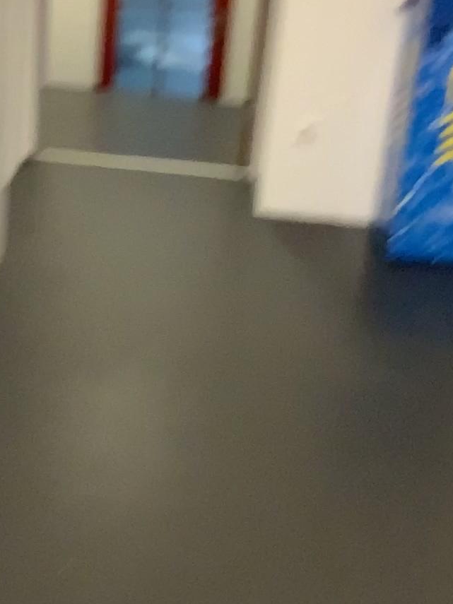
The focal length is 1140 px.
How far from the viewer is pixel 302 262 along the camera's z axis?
4058 millimetres

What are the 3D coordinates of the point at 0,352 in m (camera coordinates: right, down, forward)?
(-0.63, 0.14, 3.15)

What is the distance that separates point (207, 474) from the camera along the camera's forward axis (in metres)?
2.71

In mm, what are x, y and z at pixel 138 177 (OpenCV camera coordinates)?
(-368, -522, 4729)

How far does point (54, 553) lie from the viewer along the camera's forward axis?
237 cm

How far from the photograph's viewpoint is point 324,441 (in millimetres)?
2918

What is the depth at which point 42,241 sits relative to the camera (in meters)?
3.99

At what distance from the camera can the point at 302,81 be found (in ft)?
13.9

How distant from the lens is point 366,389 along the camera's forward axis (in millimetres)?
3209

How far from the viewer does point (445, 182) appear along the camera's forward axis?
13.1ft

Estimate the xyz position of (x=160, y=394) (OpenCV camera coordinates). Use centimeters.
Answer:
(-18, 24, 303)

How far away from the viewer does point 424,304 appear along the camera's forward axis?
3788mm
